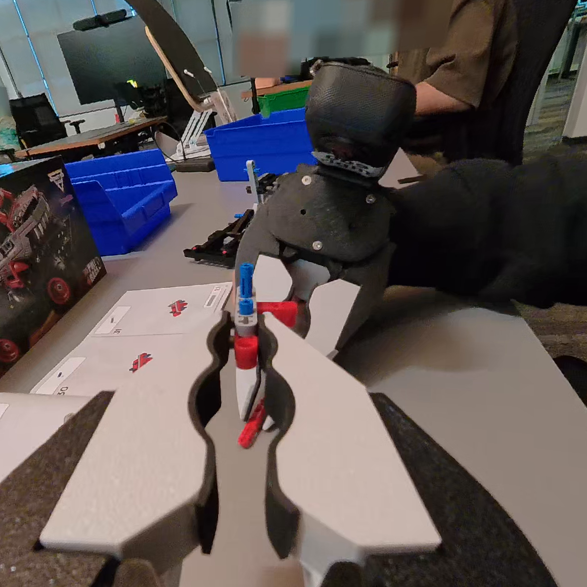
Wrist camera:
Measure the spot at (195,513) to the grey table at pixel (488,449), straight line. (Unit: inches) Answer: 8 inches
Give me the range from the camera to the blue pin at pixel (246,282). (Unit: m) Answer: 0.14 meters
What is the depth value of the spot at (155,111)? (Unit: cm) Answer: 436 centimeters
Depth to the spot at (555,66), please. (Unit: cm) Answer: 538 centimeters
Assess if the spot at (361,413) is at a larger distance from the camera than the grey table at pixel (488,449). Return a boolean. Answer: false
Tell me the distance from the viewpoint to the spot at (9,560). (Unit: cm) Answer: 5 centimeters
